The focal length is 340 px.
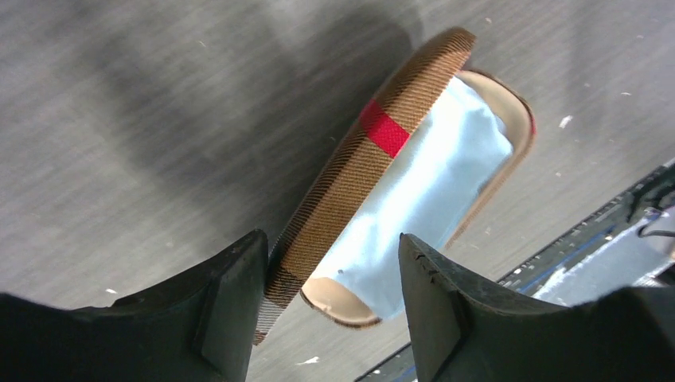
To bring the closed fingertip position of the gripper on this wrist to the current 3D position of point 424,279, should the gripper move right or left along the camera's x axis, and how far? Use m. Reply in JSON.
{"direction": "right", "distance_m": 0.028}

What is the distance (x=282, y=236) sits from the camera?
137 millimetres

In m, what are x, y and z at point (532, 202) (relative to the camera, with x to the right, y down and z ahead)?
(0.176, 0.008, 0.308)

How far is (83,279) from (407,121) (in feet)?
0.513

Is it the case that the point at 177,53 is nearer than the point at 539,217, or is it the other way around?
the point at 177,53

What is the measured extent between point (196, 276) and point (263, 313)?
2.07 inches

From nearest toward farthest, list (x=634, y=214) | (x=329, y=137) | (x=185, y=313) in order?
(x=185, y=313) → (x=329, y=137) → (x=634, y=214)

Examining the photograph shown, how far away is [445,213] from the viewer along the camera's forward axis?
177mm

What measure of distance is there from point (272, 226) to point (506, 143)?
0.411 ft

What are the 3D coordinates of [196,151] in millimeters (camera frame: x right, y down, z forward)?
(-58, -17, 141)

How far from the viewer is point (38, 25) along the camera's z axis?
98 millimetres

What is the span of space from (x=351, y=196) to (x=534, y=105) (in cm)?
17.1

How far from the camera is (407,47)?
0.513ft

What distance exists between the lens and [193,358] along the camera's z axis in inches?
2.76

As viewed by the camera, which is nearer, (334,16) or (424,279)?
(424,279)

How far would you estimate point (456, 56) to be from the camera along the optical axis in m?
0.112

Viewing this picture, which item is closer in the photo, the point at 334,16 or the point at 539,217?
the point at 334,16

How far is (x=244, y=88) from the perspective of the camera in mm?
135

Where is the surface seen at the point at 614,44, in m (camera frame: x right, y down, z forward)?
(0.183, -0.098, 0.224)

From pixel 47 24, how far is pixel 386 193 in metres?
0.143

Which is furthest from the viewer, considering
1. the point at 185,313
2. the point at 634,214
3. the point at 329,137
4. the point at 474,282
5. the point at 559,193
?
the point at 634,214

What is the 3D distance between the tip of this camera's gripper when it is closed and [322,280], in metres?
0.061

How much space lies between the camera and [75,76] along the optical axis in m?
0.109

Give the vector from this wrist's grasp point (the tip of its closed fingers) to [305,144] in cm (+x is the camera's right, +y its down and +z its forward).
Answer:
(-1.3, -4.1, 1.3)

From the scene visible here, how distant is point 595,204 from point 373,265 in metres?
0.328

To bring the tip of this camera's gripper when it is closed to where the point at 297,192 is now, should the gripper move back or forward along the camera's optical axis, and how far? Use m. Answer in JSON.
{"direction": "forward", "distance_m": 0.029}

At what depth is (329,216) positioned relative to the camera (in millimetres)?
125
